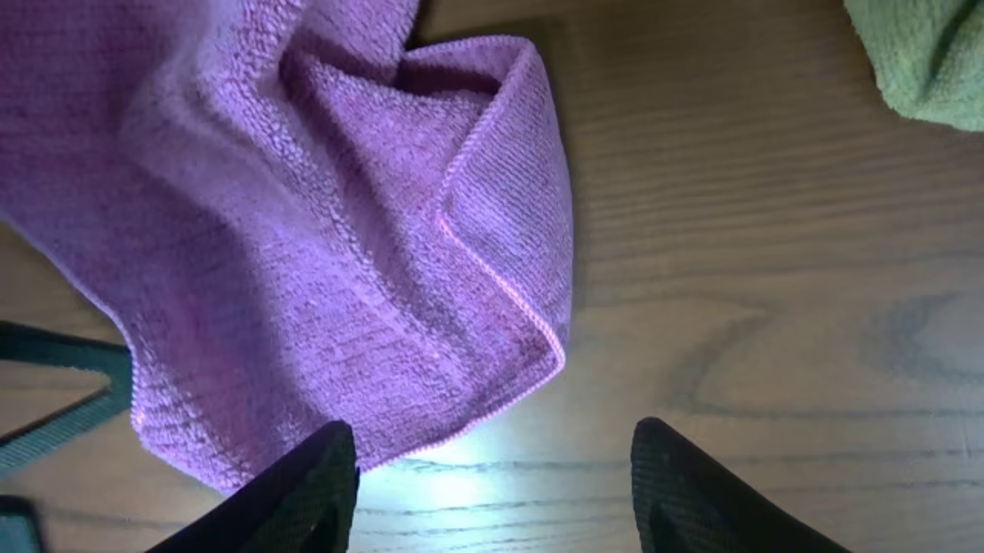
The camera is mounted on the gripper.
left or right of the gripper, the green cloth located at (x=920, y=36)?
right
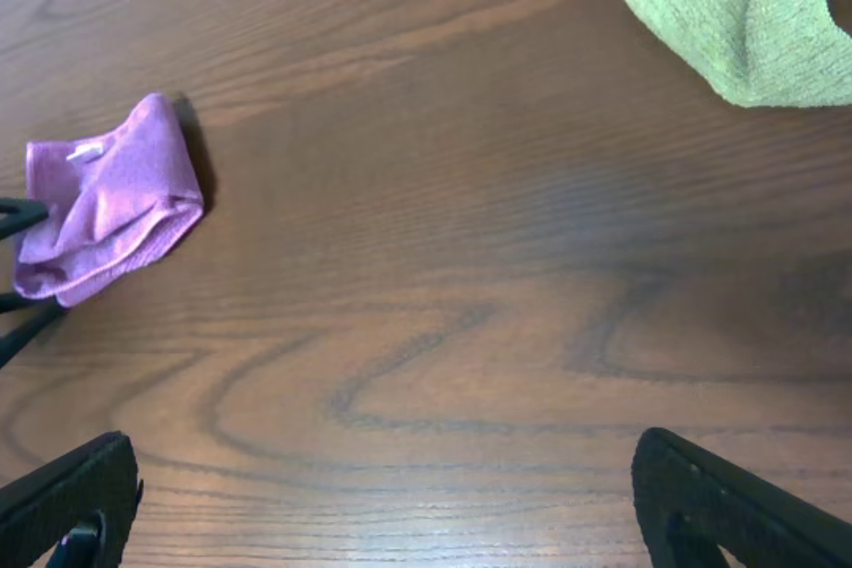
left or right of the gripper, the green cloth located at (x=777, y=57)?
right
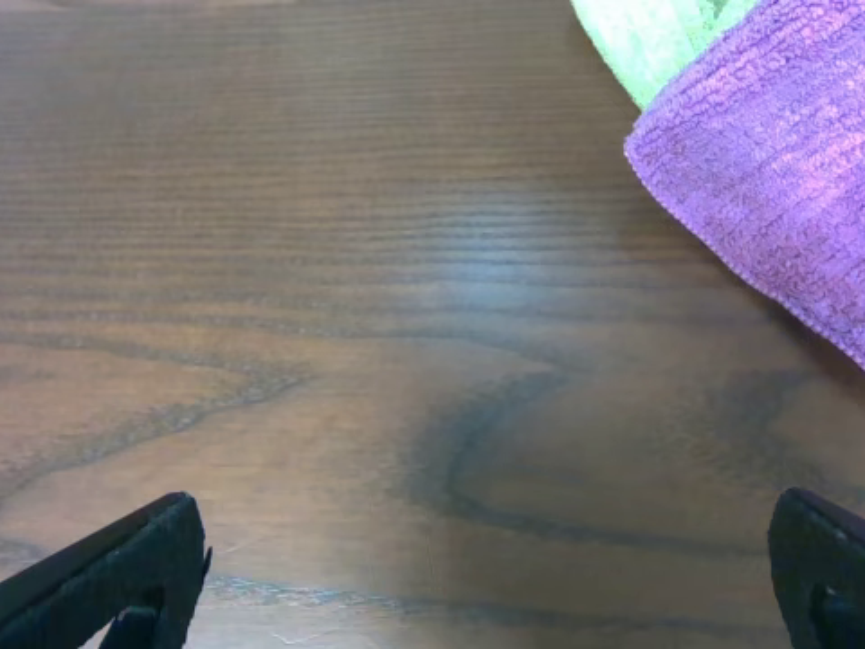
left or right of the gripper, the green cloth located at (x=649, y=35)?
right
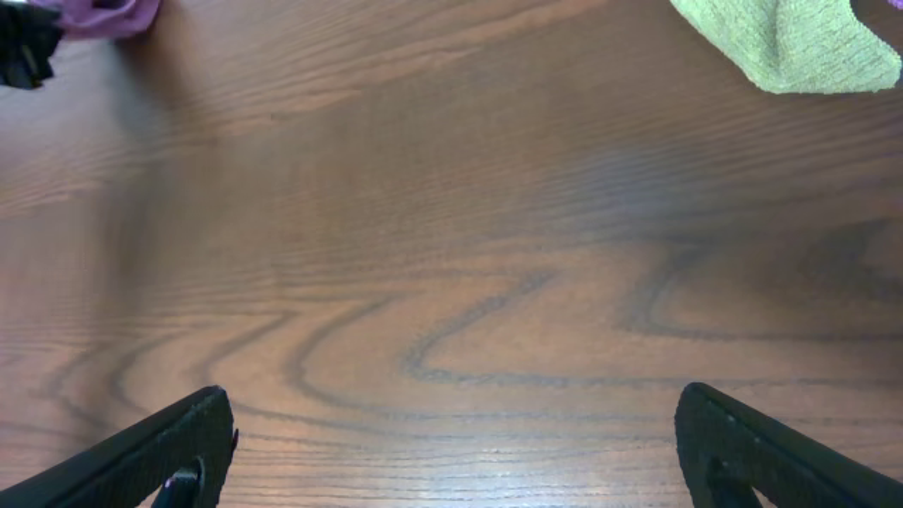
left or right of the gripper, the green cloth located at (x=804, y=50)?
right
